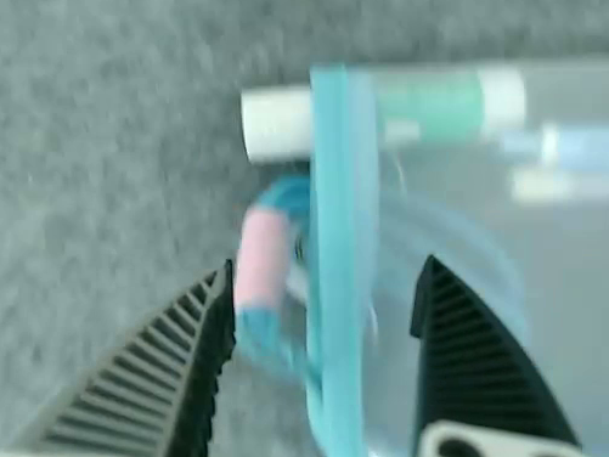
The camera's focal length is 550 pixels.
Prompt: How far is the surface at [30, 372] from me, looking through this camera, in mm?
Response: 176 mm

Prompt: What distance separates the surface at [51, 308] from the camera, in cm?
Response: 17.7 cm

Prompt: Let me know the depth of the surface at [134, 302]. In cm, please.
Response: 17.6 cm

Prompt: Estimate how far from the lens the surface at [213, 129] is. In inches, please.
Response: 7.0 in

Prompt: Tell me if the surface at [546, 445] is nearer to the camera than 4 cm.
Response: No

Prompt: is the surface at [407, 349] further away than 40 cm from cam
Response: No

